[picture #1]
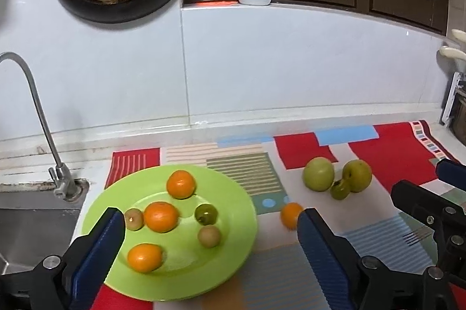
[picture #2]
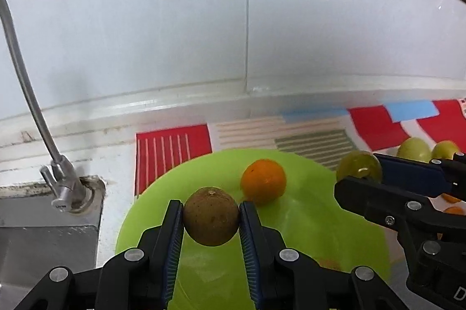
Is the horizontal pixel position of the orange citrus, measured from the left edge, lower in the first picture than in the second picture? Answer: Yes.
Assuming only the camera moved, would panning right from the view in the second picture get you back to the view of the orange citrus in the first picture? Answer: Yes.
